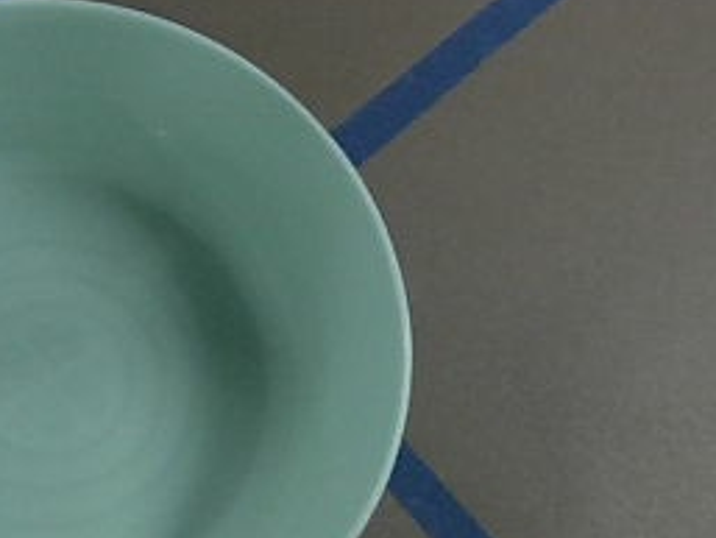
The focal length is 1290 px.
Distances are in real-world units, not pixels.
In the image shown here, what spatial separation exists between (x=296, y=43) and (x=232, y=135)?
52mm

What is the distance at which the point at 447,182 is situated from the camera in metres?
0.287

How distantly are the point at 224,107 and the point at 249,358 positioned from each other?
4.9 centimetres

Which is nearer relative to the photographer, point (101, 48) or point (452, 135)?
point (101, 48)

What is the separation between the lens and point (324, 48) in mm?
289

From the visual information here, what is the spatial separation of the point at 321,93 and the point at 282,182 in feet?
0.164

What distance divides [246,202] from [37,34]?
50mm

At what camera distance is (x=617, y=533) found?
0.271 metres

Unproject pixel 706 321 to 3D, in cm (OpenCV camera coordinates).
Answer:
(8.0, 1.2, 29.3)

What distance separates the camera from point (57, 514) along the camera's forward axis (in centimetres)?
23.8

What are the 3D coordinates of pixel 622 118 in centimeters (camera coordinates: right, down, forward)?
(6.3, -3.6, 30.4)

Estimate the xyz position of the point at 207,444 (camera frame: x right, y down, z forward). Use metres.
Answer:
(-0.029, 0.034, 0.247)

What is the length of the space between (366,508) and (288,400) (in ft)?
0.118

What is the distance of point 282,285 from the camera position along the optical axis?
0.249 m

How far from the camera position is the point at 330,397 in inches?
9.30

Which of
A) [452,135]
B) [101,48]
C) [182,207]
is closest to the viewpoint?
[101,48]

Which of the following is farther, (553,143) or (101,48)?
(553,143)

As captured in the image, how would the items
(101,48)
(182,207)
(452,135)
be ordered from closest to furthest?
(101,48) → (182,207) → (452,135)

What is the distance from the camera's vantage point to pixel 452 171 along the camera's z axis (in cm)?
28.8

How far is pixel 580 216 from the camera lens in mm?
293

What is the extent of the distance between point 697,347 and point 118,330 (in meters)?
0.130

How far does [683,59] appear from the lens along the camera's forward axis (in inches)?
12.38

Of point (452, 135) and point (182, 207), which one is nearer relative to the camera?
point (182, 207)
